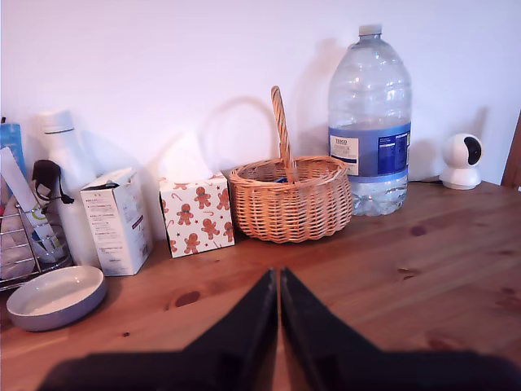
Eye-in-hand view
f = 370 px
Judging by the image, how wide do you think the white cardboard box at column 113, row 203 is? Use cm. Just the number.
9.0

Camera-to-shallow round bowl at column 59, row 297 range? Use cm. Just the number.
52.8

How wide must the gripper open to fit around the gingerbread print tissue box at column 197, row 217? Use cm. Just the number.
10.9

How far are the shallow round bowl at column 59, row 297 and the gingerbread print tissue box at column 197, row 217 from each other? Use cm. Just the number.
23.2

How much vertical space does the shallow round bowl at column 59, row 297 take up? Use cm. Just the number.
3.2

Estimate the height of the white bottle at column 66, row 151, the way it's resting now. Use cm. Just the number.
25.6

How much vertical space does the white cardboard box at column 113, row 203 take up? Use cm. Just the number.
15.4

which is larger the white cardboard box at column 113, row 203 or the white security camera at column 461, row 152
white cardboard box

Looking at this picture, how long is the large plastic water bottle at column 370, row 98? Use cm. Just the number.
34.8

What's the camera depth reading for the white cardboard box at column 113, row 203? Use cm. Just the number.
55.3

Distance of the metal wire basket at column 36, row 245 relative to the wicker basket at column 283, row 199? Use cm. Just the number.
39.9

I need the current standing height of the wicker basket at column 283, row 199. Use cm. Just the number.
13.0

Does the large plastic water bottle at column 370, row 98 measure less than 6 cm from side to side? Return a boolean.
False

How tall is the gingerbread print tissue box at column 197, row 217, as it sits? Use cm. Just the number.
12.4

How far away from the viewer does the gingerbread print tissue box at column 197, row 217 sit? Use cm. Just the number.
63.0

